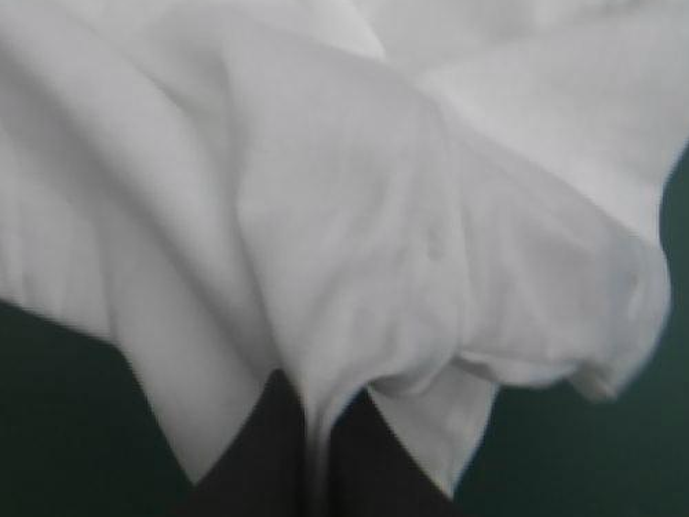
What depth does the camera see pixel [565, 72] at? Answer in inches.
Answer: About 6.9in from the camera.
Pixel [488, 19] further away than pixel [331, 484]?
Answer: yes
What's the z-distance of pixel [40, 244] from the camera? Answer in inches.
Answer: 6.5in from the camera.
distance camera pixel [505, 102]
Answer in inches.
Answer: The camera is 6.8in from pixel [505, 102].
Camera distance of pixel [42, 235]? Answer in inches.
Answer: Roughly 6.5in.
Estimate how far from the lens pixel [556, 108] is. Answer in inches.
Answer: Estimated at 6.9in.
